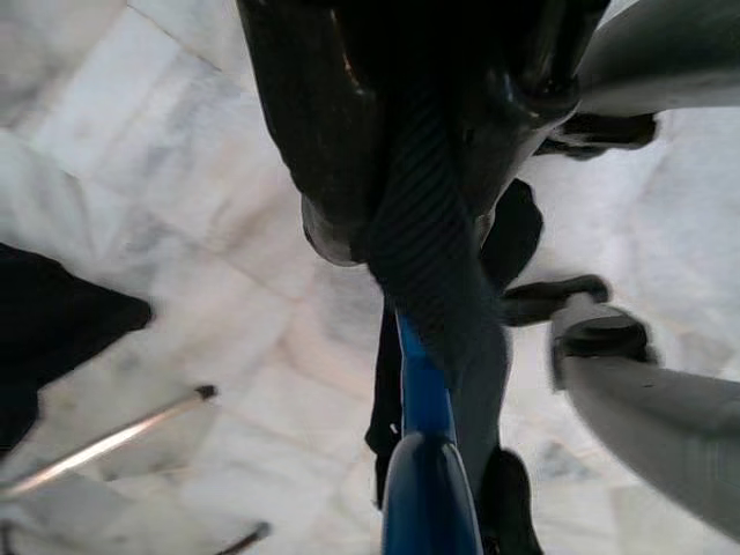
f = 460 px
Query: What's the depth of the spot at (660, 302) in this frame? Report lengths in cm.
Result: The spot at (660, 302) sits about 76.2cm away.
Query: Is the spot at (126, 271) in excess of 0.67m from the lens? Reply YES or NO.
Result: YES
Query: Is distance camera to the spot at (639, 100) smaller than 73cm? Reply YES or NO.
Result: YES
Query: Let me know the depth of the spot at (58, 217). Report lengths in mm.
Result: Roughly 895mm from the viewpoint.
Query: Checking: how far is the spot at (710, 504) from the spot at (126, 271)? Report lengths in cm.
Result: 93.8cm or so.
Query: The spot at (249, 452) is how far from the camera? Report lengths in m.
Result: Roughly 0.941m.
